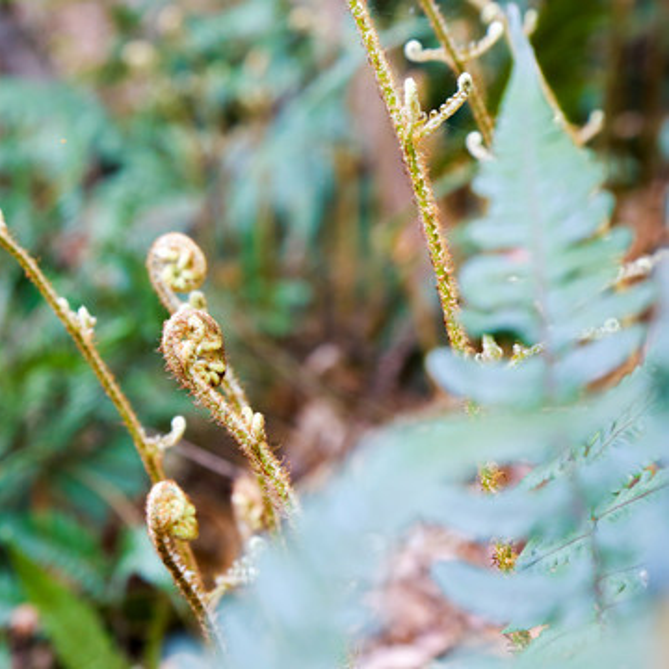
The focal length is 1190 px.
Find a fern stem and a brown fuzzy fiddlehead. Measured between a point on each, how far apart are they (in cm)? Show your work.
Fern stem: at (45, 288), depth ~ 37.7 cm
Brown fuzzy fiddlehead: at (205, 383), depth ~ 35.3 cm
Gap in the image plane ~ 5.8 cm
Depth gap = 37.7 - 35.3 = 2.4 cm
Distance = sqrt(gap in the image plane**2 + depth gap**2) = sqrt(5.8**2 + 2.4**2) = 6.3 cm
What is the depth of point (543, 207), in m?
0.30
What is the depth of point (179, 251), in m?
0.42
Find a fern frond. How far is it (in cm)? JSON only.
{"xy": [541, 257], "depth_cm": 29.8}
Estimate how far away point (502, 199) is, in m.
0.30
